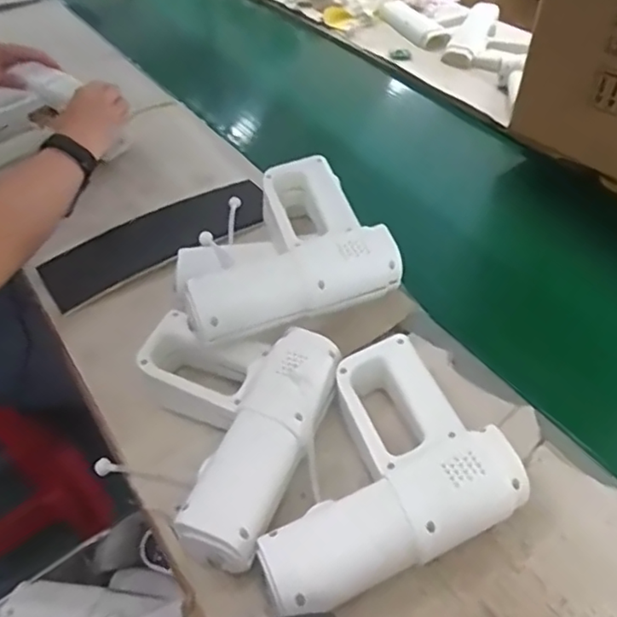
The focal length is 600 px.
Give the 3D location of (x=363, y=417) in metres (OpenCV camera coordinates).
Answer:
(0.047, 0.092, 0.504)

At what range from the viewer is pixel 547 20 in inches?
30.62

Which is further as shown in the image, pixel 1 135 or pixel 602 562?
pixel 1 135

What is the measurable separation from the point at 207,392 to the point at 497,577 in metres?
0.289

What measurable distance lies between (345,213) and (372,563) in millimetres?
343

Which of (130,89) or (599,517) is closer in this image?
(599,517)

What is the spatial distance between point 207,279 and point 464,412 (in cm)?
27.7

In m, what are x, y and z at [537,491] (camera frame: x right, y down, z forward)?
(0.194, 0.154, 0.498)

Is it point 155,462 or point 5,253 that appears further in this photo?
point 5,253

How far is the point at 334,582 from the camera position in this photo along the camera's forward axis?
1.393ft

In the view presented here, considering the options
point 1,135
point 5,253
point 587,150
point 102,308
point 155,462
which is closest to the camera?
point 155,462

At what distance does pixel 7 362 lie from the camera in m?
0.855

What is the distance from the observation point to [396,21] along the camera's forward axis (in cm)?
131.5

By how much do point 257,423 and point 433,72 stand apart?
96.2cm

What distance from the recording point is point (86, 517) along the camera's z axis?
1177mm

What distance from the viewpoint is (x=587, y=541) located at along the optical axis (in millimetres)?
468

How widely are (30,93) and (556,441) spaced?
0.883m

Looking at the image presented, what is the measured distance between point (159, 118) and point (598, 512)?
0.801 meters

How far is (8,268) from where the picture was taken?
2.063ft

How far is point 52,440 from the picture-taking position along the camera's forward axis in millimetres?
1094

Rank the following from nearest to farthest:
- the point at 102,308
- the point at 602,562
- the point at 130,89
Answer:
the point at 602,562, the point at 102,308, the point at 130,89

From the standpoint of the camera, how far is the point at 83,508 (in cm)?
116.9

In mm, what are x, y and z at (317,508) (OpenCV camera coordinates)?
(8, 153, 461)
